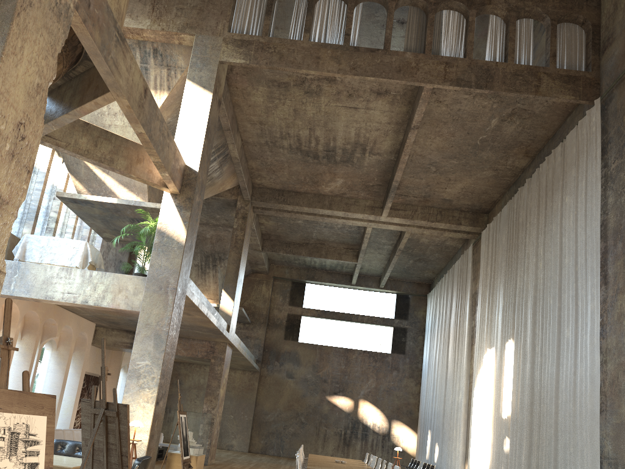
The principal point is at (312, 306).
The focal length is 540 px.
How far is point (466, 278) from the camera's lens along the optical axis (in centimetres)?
1960

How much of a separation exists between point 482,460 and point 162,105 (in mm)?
12557

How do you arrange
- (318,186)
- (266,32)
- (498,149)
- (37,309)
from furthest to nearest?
(318,186) > (498,149) > (37,309) > (266,32)

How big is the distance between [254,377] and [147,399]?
16.6 metres

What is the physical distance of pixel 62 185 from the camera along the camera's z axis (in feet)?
47.1

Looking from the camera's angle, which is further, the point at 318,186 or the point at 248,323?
the point at 248,323

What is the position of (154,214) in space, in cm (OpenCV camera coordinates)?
(-391, -229, 1328)

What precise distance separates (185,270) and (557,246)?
8.12 metres

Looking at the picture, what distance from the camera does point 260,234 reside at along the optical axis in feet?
75.1

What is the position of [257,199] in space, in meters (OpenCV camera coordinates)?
(-1.88, -3.70, 18.46)

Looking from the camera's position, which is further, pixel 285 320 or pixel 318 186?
pixel 285 320

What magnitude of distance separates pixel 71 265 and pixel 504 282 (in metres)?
11.2

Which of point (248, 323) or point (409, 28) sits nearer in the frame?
point (409, 28)

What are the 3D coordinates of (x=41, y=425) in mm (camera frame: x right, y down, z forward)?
(-1741, 764, 3450)

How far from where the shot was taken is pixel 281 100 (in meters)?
13.4

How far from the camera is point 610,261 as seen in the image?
9.90 m

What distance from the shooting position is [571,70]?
11259 mm

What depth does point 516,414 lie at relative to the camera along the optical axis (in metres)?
13.1

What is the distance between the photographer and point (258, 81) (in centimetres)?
1278

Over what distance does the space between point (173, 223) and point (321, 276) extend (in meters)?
17.2

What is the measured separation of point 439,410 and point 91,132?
53.7 feet

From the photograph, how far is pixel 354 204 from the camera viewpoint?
18424 mm

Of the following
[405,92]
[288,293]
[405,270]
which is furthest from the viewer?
[288,293]
